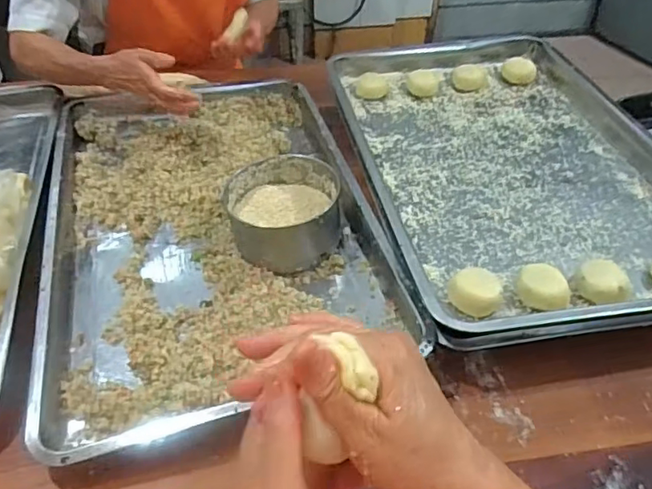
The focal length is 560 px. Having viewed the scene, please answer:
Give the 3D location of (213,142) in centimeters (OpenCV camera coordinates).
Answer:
(-16.9, -15.4, 82.5)

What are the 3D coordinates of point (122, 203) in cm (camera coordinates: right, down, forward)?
(-27.9, -5.7, 75.0)

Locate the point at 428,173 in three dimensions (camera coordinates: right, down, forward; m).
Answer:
(0.142, -0.099, 0.780)

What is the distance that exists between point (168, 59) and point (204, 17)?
32.3cm

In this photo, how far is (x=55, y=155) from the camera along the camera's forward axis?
76.3 centimetres

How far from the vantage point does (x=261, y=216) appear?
2.321 feet

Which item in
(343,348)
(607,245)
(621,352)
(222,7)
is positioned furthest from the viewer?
(222,7)

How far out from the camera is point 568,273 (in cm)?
64.6

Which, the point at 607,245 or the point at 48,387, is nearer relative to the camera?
the point at 48,387

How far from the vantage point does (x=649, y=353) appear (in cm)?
61.3

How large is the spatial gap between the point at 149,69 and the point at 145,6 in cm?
32.5

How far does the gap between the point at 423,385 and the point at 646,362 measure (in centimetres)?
43.1

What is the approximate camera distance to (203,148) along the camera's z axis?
818 mm

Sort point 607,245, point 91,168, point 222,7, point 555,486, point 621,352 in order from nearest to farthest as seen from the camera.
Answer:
point 555,486 < point 621,352 < point 607,245 < point 91,168 < point 222,7

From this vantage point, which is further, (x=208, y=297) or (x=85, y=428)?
(x=208, y=297)

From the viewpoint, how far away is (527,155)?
2.652 feet

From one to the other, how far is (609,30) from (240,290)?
249.9 cm

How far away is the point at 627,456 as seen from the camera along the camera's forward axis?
54.5 cm

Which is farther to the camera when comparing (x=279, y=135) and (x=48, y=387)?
(x=279, y=135)

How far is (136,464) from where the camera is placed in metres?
0.522

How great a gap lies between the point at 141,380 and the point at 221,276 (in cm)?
15.2

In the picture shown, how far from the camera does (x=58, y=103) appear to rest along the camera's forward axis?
842 millimetres

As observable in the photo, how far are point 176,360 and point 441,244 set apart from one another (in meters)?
0.331
